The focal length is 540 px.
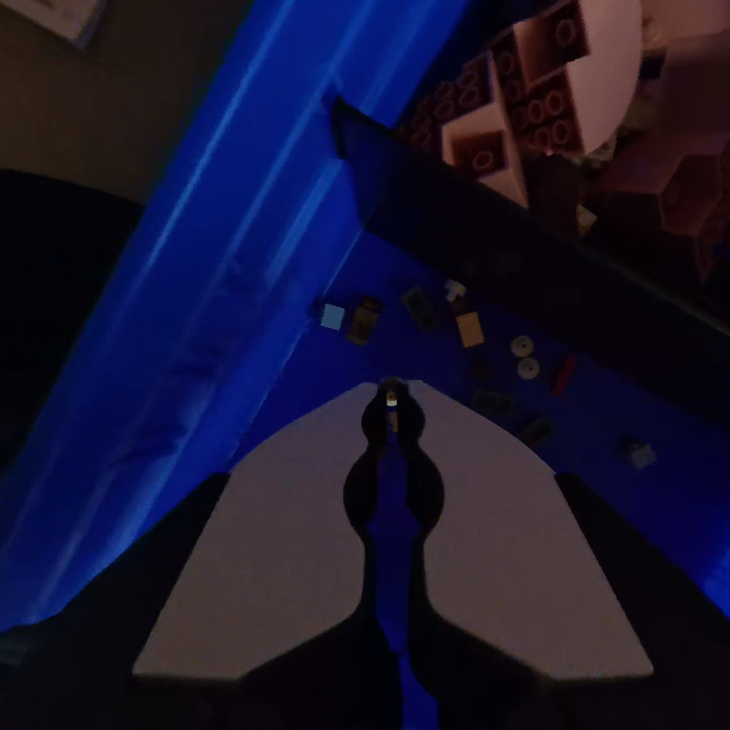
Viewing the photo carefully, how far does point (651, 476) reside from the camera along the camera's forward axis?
193 mm

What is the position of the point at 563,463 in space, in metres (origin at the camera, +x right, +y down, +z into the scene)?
(0.076, 0.039, 0.196)

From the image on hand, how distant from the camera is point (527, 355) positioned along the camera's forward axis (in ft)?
0.65

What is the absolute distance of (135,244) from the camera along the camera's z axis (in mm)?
105

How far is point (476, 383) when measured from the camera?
0.653 ft

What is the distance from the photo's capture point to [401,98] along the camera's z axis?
0.562 ft

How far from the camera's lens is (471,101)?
16.9cm

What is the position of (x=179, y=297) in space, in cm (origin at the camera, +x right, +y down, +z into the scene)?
(-3.8, -1.3, 11.9)

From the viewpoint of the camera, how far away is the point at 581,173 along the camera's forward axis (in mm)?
174

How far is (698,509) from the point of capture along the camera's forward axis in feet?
0.63

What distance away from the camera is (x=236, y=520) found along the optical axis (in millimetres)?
84
